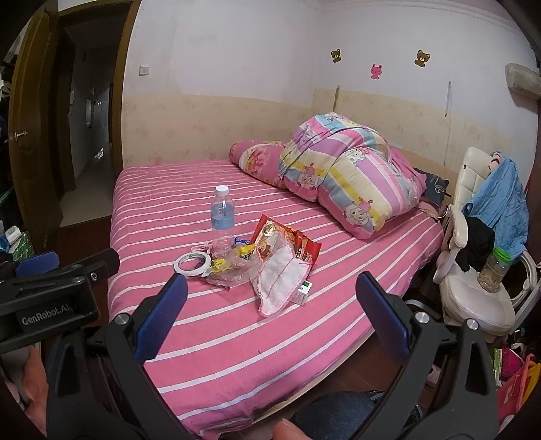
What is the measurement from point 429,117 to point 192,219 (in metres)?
1.92

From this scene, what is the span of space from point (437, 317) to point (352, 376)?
0.61 metres

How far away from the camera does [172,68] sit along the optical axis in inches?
49.42

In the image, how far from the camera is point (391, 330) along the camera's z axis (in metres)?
0.08

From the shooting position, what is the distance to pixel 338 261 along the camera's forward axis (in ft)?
2.07

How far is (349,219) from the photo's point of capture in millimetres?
781

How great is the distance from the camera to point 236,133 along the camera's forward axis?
6.297ft

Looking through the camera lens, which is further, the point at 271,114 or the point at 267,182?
the point at 271,114

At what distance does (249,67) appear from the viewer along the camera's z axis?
1640 millimetres

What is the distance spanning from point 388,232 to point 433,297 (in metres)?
0.75

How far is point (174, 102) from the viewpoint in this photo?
142.8 centimetres

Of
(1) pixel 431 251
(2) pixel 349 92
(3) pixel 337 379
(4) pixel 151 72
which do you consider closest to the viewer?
(3) pixel 337 379

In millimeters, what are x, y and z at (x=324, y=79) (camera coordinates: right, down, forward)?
(627, -1636, 2014)

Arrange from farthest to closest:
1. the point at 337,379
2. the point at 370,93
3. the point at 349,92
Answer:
the point at 349,92
the point at 370,93
the point at 337,379

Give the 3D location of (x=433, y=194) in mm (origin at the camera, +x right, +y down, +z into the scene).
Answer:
(1124, -162, 1119)

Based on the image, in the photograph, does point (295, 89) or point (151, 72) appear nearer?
point (151, 72)

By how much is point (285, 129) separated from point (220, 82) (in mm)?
939

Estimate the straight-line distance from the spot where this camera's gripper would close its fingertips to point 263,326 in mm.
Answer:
337

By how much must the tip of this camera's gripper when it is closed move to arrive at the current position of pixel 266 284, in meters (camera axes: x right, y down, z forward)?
(-0.011, 0.119, 0.345)

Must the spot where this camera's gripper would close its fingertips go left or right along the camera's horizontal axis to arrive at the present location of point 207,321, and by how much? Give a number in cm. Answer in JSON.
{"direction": "left", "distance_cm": 13.5}

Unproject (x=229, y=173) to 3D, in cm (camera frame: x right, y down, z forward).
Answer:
(-27.1, -29.0, 131.6)

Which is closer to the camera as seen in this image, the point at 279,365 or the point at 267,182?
the point at 279,365

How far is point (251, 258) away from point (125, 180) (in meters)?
1.02

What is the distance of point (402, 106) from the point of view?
1423mm

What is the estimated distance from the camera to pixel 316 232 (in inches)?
30.91

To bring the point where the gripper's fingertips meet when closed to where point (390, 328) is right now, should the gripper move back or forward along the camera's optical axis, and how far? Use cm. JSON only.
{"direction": "back", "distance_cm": 5.0}

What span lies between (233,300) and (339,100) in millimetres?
2272
